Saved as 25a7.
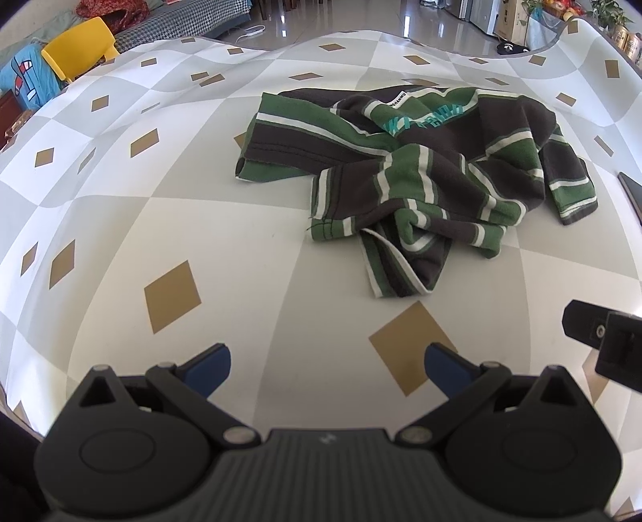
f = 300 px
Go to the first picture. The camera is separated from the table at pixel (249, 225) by 23 centimetres.
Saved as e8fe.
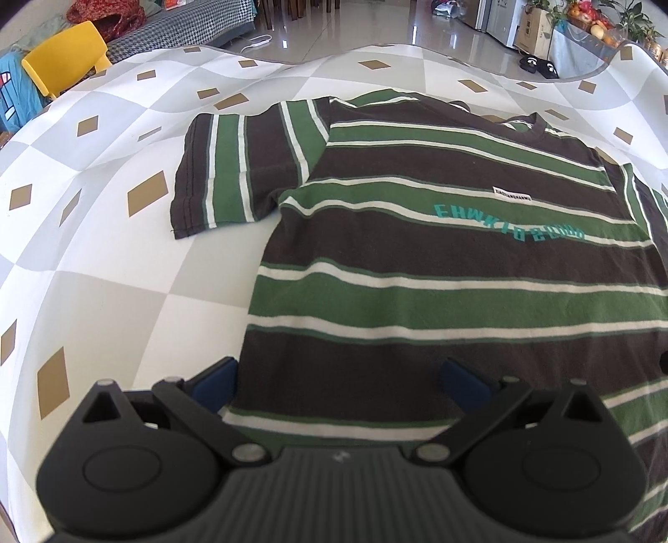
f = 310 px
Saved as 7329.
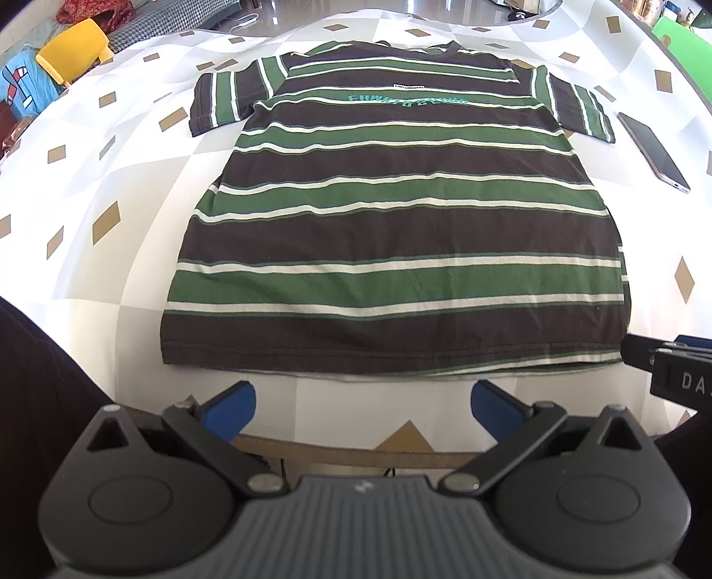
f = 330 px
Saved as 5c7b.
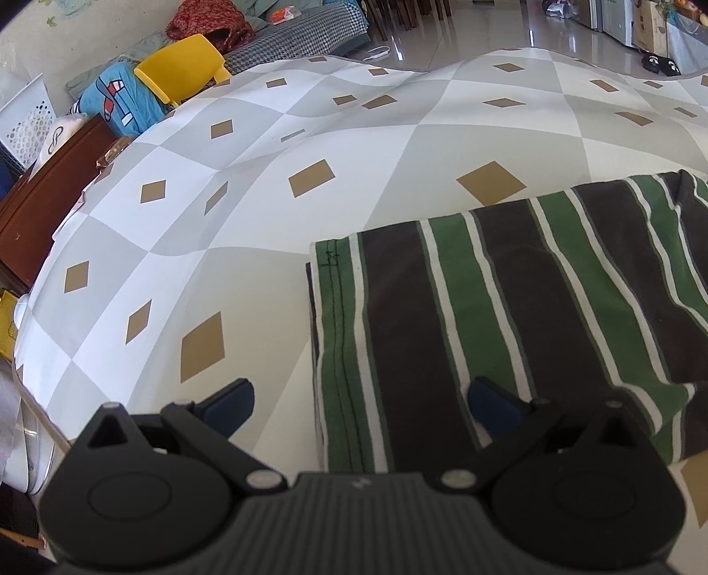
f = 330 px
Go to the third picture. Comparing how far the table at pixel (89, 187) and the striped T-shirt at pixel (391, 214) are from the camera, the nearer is the striped T-shirt.
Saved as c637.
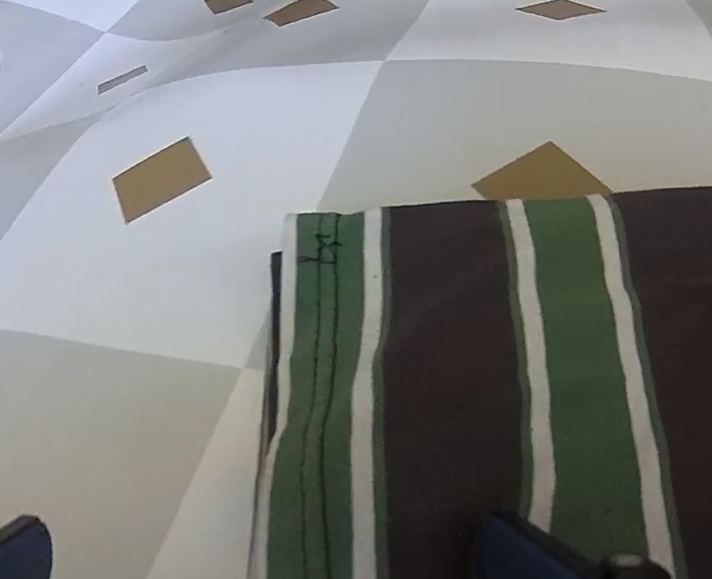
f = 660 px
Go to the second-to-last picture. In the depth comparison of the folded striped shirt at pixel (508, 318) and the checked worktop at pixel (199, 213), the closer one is the folded striped shirt.
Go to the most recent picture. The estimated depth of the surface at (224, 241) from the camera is 25 centimetres.
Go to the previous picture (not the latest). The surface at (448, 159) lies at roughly 26 centimetres from the camera.
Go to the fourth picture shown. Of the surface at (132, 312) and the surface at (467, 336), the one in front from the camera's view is the surface at (467, 336).
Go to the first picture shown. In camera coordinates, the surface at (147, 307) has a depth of 20 centimetres.
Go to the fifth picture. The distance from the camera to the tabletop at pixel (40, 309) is 25 centimetres.
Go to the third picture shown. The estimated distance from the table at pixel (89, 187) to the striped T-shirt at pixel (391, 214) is 46 centimetres.
